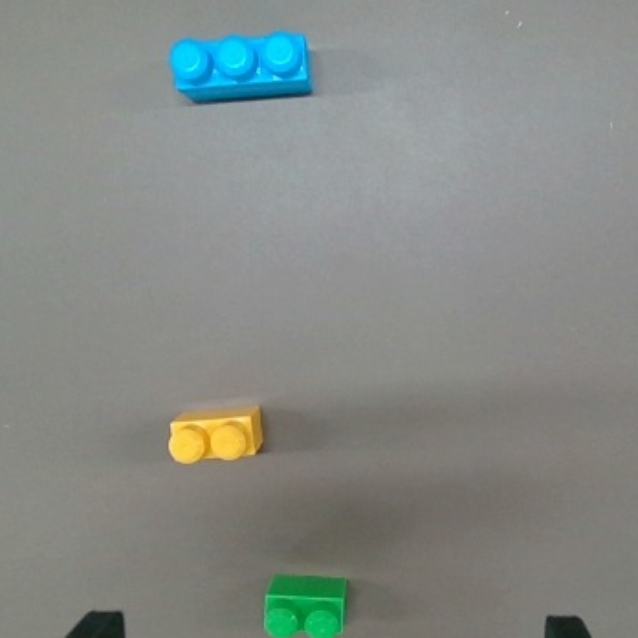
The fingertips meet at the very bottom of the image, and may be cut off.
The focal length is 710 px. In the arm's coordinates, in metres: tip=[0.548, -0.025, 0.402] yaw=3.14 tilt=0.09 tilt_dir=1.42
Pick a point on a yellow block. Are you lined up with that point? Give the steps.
Yellow block: at (219, 435)
Going straight down, the gripper lands at: (377, 347)
Offset right in the picture: about -0.119 m
Offset up in the picture: about -0.056 m
Picture right, in the arm's axes = (cos(yaw), sin(yaw)) = (cos(3.14), sin(3.14)) = (-1.000, 0.002)
Picture up, in the arm's axes = (-sin(yaw), cos(yaw)) = (-0.002, -1.000)
Move = offset right * picture right + offset up * picture up = -0.119 * (-1.000, 0.002) + (-0.056) * (-0.002, -1.000) = (0.119, 0.056) m
New position = tip + move = (0.548, -0.025) + (0.119, 0.056) = (0.667, 0.031) m
Length of the move = sqrt(0.119^2 + 0.056^2) = 0.132 m
Lined up (within 0.02 m)? 0.132 >= 0.02, so no
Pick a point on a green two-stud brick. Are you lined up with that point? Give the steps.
Green two-stud brick: at (305, 607)
Going straight down, the gripper lands at: (377, 347)
Offset right in the picture: about -0.062 m
Offset up in the picture: about -0.201 m
Picture right, in the arm's axes = (cos(yaw), sin(yaw)) = (cos(3.14), sin(3.14)) = (-1.000, 0.002)
Picture up, in the arm's axes = (-sin(yaw), cos(yaw)) = (-0.002, -1.000)
Move = offset right * picture right + offset up * picture up = -0.062 * (-1.000, 0.002) + (-0.201) * (-0.002, -1.000) = (0.062, 0.201) m
New position = tip + move = (0.548, -0.025) + (0.062, 0.201) = (0.610, 0.176) m
Length of the move = sqrt(0.062^2 + 0.201^2) = 0.210 m
Lined up (within 0.02 m)? 0.210 >= 0.02, so no
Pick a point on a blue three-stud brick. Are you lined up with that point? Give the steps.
Blue three-stud brick: at (239, 61)
Going straight down, the gripper lands at: (377, 347)
Offset right in the picture: about -0.090 m
Offset up in the picture: about 0.212 m
Picture right, in the arm's axes = (cos(yaw), sin(yaw)) = (cos(3.14), sin(3.14)) = (-1.000, 0.002)
Picture up, in the arm's axes = (-sin(yaw), cos(yaw)) = (-0.002, -1.000)
Move = offset right * picture right + offset up * picture up = -0.090 * (-1.000, 0.002) + 0.212 * (-0.002, -1.000) = (0.090, -0.212) m
New position = tip + move = (0.548, -0.025) + (0.090, -0.212) = (0.638, -0.237) m
Length of the move = sqrt(0.090^2 + (-0.212)^2) = 0.230 m
Lined up (within 0.02 m)? 0.230 >= 0.02, so no
